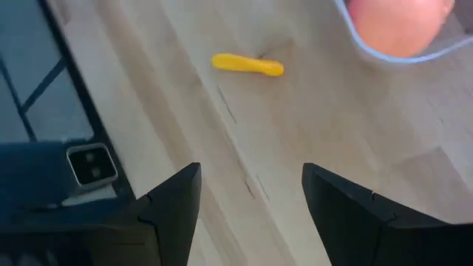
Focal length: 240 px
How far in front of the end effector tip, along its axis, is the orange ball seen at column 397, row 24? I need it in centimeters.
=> About 3.6 cm.
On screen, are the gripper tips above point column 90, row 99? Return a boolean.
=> False.
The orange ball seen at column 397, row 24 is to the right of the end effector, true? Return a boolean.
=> True
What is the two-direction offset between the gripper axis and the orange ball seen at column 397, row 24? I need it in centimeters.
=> Right by 7.1 cm; up by 6.5 cm.
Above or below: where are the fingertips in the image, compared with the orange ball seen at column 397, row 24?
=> Below.
